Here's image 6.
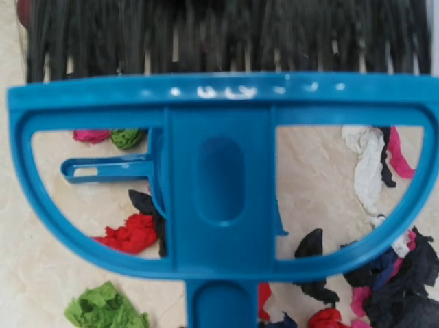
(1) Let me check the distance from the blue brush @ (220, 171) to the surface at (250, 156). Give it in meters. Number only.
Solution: 0.008
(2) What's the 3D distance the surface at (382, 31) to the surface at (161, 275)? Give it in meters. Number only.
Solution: 0.076
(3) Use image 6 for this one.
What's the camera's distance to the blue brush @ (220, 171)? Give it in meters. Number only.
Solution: 0.078
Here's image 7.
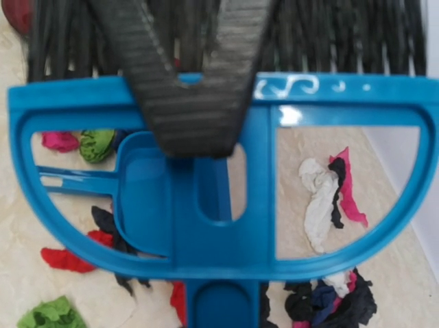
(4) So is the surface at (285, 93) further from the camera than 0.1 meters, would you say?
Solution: no
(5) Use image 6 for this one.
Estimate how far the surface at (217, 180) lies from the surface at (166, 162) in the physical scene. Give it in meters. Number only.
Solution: 0.012
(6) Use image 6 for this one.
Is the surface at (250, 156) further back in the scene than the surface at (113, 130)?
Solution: no
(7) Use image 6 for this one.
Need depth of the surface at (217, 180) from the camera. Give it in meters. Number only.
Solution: 0.078
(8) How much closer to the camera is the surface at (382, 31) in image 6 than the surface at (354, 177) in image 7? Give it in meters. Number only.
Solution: 0.459
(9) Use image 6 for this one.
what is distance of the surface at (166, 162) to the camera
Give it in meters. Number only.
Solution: 0.078
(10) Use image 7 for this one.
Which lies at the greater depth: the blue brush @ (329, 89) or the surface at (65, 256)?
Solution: surface at (65, 256)
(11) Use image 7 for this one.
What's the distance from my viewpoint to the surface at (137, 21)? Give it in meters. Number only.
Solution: 0.068
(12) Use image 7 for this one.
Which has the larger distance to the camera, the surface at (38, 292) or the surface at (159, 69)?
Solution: surface at (38, 292)
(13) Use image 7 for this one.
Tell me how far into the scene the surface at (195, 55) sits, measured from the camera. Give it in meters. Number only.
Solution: 0.074
